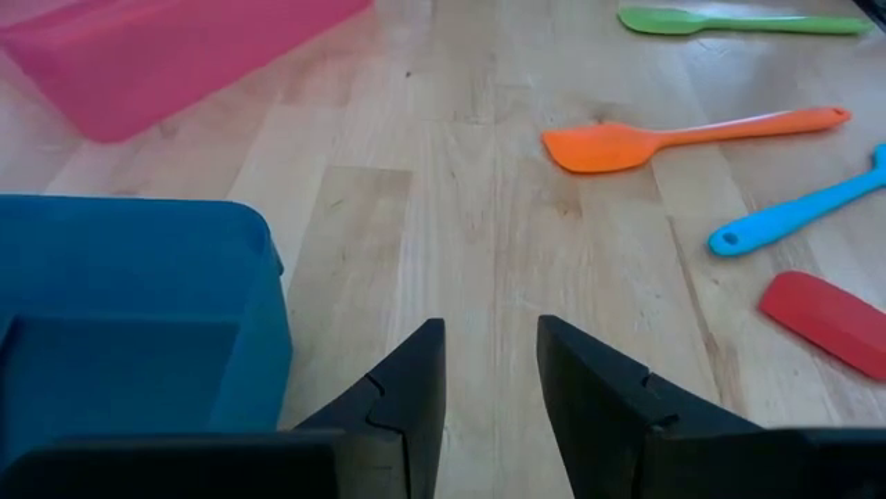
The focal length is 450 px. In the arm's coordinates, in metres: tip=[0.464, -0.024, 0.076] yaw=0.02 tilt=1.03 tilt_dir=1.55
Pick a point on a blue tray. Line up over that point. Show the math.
Blue tray: at (132, 312)
Going straight down, the gripper lands at: (460, 435)
Offset right in the picture ≈ -0.140 m
Offset up in the picture ≈ 0.046 m
Picture right, in the arm's axes = (cos(yaw), sin(yaw)) = (cos(0.02), sin(0.02)) = (1.000, 0.020)
Picture up, in the arm's axes = (-sin(yaw), cos(yaw)) = (-0.020, 1.000)
Move = offset right × picture right + offset up × picture up = -0.140 × (1.000, 0.020) + 0.046 × (-0.020, 1.000) = (-0.141, 0.043) m
Goal = tip + move = (0.464, -0.024) + (-0.141, 0.043) = (0.323, 0.019) m
Length of the move = √((-0.141)² + 0.043²) = 0.147 m
Lined up to begin with (within 0.02 m)? 0.147 ≥ 0.02, so no
